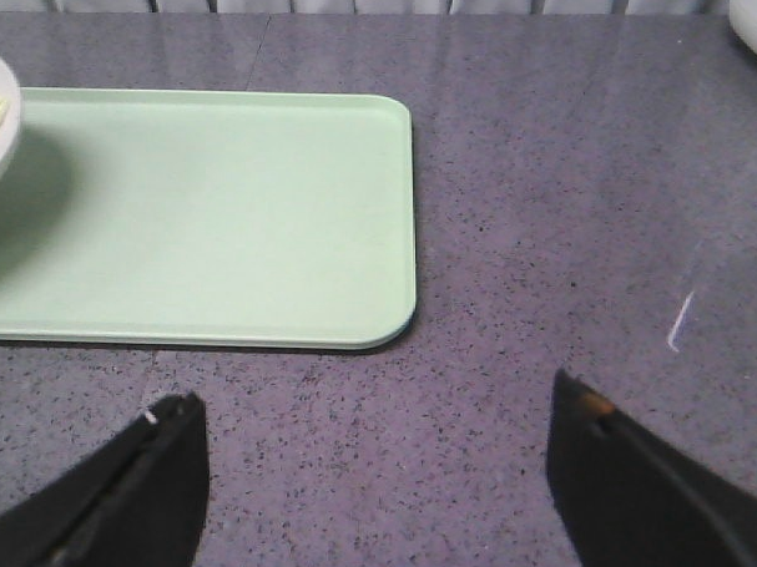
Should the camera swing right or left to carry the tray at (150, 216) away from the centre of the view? right
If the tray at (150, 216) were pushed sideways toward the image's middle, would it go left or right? right
